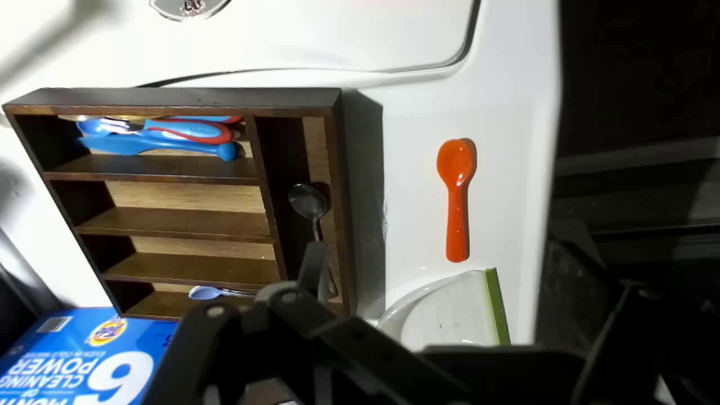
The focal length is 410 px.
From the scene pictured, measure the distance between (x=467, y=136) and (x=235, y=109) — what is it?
21.1 centimetres

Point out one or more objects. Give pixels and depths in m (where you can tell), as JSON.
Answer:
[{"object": "orange spoon", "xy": [456, 202], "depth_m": 0.419}, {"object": "silver spoon", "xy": [308, 201], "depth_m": 0.427}, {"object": "clear dustpan", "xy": [444, 318]}, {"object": "white appliance", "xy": [414, 186], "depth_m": 0.431}, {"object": "tray", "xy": [213, 98], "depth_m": 0.367}, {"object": "small pale spoon", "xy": [206, 293]}]

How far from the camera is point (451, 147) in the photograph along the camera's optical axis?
1.291 feet

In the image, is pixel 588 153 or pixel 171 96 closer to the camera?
pixel 171 96

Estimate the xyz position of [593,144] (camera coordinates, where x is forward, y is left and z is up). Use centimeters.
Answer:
(116.9, -65.2, 17.4)

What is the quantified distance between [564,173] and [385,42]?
3.415 feet

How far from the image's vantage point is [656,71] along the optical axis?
1.051 metres

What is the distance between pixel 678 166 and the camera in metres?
1.157

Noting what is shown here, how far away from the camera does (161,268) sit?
50.1 centimetres

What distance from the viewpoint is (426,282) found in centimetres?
50.3

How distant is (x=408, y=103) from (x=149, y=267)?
0.367 metres

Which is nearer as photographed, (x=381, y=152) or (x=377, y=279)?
(x=381, y=152)

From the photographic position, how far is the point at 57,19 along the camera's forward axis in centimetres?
37.7

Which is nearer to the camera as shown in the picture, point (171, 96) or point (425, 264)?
point (171, 96)

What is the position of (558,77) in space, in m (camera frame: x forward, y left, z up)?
(0.351, -0.166, 0.109)

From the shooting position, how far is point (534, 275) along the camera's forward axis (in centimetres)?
46.4

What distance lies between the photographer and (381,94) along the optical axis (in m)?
0.382

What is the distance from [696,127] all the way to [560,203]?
1.265ft
